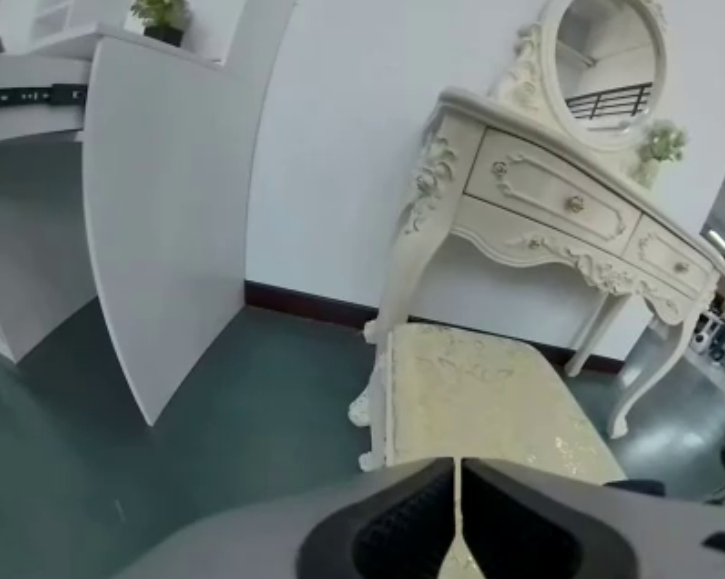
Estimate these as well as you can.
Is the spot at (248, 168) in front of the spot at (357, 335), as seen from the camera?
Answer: yes
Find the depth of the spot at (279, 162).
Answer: The camera is 89.0 centimetres from the spot at (279, 162).
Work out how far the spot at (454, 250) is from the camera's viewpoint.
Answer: Depth: 93.6 centimetres.
